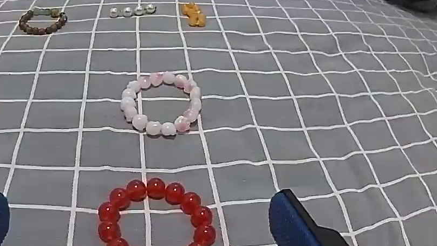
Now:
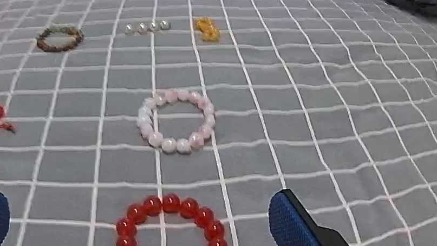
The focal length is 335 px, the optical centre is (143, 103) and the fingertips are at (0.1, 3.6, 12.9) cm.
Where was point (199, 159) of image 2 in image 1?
[184, 143]
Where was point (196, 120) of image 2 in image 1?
[181, 103]
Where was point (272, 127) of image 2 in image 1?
[259, 112]
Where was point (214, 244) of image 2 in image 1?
[202, 231]
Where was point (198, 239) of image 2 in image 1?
[184, 226]
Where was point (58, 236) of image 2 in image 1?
[38, 222]
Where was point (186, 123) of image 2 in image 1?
[171, 107]
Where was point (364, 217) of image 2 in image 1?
[355, 205]
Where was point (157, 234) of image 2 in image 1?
[142, 220]
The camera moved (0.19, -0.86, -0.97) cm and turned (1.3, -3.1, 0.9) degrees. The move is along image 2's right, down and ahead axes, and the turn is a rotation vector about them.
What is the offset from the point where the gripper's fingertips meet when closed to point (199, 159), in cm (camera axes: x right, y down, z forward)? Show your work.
In image 1: (184, 143)
Lens distortion: small
Without the rotation = (184, 143) rotated by (-1.3, 3.1, -0.9) degrees = (203, 150)
Shift in y = 150 − 159 = -9 px, too small to triangulate
Depth ≈ 26.3 cm
Right of the camera = (x − centre x) × depth / focal length = (199 − 143) × 26.3 / 335 = 4.4 cm
Down from the camera = (y − centre y) × depth / focal length = (159 − 103) × 26.3 / 335 = 4.4 cm
Offset = (right, down, depth) − fingertips = (4.4, 4.4, 26.3) − (0.1, 3.6, 12.9) = (4.3, 0.8, 13.4) cm
Would closing now pinch that exact spot? no
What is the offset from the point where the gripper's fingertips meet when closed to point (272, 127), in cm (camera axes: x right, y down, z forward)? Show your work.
In image 1: (259, 112)
Lens distortion: small
Without the rotation = (259, 112) rotated by (-1.3, 3.1, -0.9) degrees = (280, 118)
Shift in y = 118 − 127 = -9 px, too small to triangulate
Depth ≈ 28.3 cm
Right of the camera ≈ 11.5 cm
Down from the camera ≈ 2.1 cm
Offset = (right, down, depth) − fingertips = (11.5, 2.1, 28.3) − (0.1, 3.6, 12.9) = (11.4, -1.5, 15.4) cm
Would closing now pinch that exact spot? no
